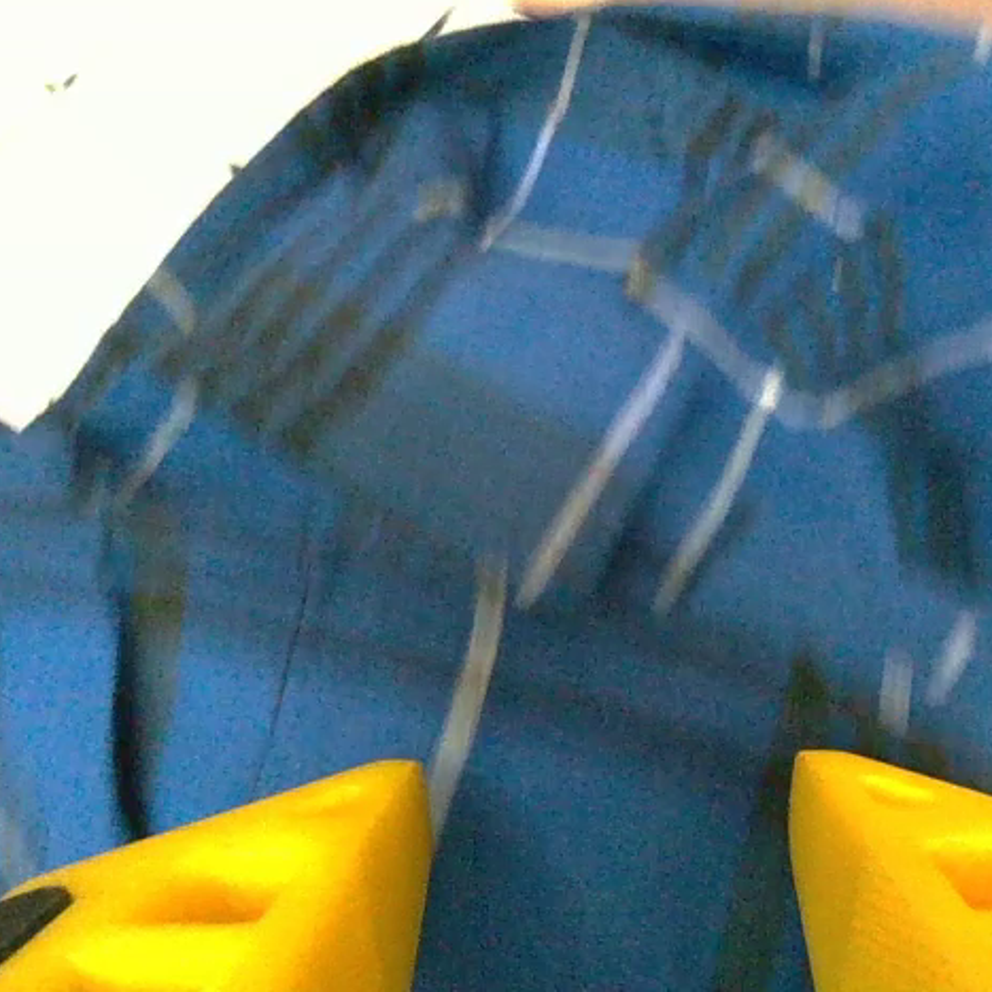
Input: Report the horizontal and vertical correction that brings the gripper in line with the blue cloth seen at (865, 292). Roughly is fine.
Output: Right by 0.05 m and up by 0.03 m
Input: tcp to the blue cloth seen at (865, 292) along the approach axis, how far
Roughly is fine.
Output: Approx. 0.10 m
